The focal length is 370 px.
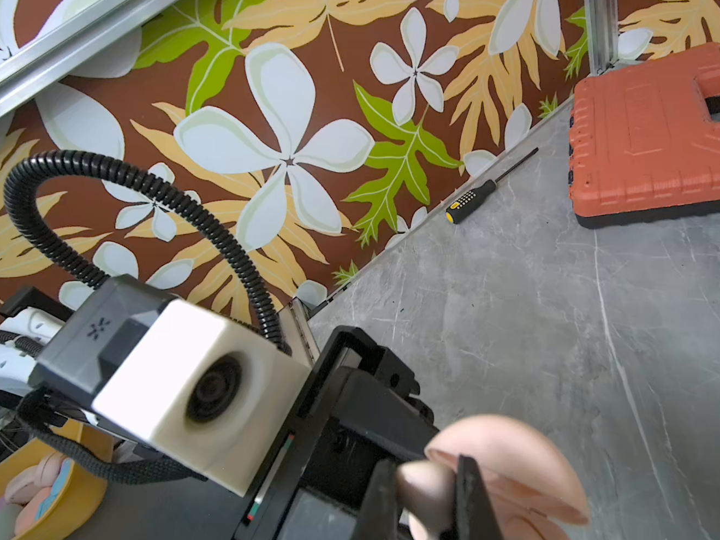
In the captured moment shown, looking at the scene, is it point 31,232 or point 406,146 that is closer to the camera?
point 31,232

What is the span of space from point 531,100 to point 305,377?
2.290ft

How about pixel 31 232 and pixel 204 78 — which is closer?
pixel 31 232

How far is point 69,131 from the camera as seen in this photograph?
46.1 cm

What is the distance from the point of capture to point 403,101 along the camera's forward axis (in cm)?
57.7

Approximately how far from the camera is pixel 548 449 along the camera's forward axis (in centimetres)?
9.5

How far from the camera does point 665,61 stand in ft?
1.509

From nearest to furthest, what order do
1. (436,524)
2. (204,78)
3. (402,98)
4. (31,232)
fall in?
(436,524), (31,232), (204,78), (402,98)

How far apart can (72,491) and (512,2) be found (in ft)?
3.064

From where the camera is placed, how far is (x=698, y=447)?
0.847 ft

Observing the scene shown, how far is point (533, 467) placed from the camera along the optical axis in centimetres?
9.4

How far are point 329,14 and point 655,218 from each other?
47.1 cm

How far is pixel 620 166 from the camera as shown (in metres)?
0.397

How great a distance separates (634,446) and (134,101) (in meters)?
0.613

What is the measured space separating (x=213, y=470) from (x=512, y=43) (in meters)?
0.702

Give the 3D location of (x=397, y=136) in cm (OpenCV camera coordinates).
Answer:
(6.5, -20.3, 60.0)

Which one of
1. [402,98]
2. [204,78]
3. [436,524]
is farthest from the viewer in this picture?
[402,98]

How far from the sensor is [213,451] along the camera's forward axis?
0.110m

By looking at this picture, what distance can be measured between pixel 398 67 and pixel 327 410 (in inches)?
20.71

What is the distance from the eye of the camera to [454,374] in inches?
16.49

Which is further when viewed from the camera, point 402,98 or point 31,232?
point 402,98

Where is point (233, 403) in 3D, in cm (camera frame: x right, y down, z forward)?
(-3.6, 3.7, 11.5)

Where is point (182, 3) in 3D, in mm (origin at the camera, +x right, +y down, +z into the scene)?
(-189, -271, 438)
